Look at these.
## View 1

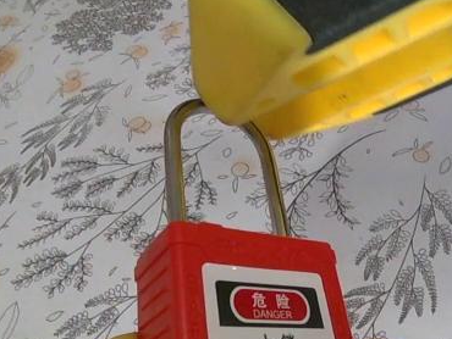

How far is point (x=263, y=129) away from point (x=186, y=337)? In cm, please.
About 7.8 centimeters.
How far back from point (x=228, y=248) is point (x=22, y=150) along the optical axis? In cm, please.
Point (x=22, y=150) is farther by 17.9 centimeters.
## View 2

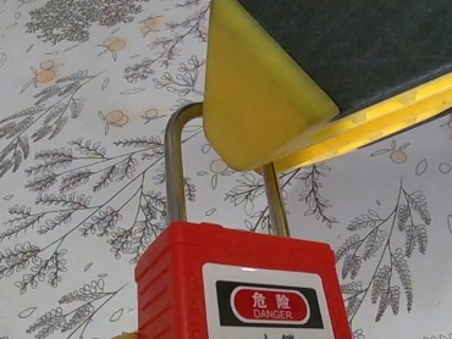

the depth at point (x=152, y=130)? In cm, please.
Looks like 25.7 centimeters.
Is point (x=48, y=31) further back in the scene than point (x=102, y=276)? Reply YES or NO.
YES
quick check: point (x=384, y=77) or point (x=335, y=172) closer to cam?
Point (x=384, y=77) is nearer the lens.
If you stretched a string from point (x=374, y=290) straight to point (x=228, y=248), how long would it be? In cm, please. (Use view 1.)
Estimated: 12.0 centimeters.
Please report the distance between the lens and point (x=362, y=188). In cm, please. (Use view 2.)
About 22.3 centimeters.
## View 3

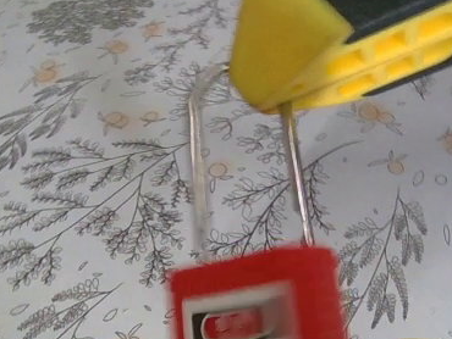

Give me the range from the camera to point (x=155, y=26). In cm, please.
32.8 centimeters, roughly.
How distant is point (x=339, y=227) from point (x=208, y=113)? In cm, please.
The distance is about 9.9 centimeters.
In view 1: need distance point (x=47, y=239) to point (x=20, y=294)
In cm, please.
Close to 2.8 centimeters.
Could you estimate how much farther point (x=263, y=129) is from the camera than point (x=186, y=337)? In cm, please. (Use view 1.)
6.6 centimeters more distance.
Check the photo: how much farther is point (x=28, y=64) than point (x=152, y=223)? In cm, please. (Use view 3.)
Around 8.3 centimeters, I think.
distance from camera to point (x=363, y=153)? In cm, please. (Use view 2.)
That's 23.7 centimeters.
